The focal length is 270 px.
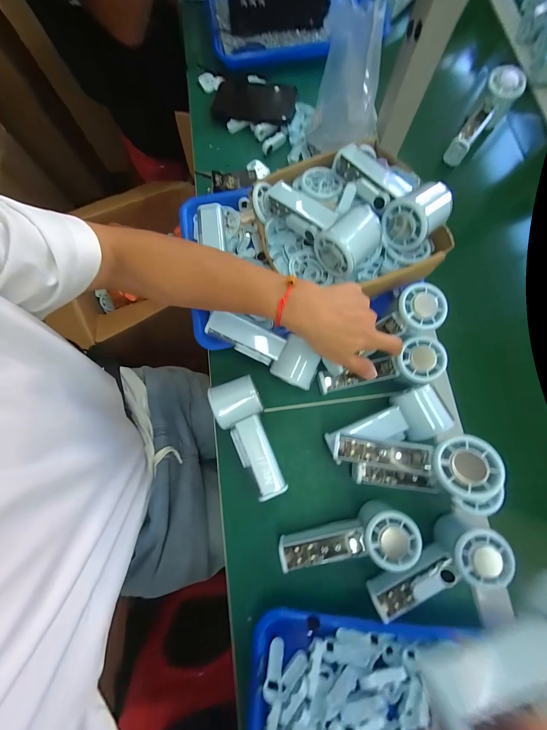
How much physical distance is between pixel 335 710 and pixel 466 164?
2.946 feet

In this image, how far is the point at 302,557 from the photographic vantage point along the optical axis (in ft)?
1.010

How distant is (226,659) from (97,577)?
2.089 feet

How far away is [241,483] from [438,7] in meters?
0.583

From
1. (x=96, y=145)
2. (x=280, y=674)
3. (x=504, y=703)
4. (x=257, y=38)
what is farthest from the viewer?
(x=96, y=145)

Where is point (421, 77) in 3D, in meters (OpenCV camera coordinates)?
(0.184, -0.358, 0.332)

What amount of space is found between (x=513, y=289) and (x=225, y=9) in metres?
0.867

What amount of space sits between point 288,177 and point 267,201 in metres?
0.049

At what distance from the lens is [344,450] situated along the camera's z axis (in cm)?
30.0

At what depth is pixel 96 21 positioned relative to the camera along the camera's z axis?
475 millimetres

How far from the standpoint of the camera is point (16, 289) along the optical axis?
0.606ft

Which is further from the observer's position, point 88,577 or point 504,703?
point 88,577

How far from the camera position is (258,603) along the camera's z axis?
0.337m

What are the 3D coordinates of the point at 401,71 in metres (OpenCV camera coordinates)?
(0.158, -0.362, 0.329)

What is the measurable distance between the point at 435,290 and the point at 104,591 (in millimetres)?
451

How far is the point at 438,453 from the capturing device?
265 mm

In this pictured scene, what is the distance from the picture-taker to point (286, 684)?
30.4 centimetres

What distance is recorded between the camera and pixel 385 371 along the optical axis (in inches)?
13.41

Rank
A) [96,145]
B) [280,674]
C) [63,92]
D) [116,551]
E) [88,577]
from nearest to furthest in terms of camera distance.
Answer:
[88,577], [116,551], [280,674], [63,92], [96,145]

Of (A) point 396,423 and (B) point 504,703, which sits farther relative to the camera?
(A) point 396,423

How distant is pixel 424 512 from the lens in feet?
1.144

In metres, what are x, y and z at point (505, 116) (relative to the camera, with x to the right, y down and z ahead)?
(0.416, -0.444, 0.478)
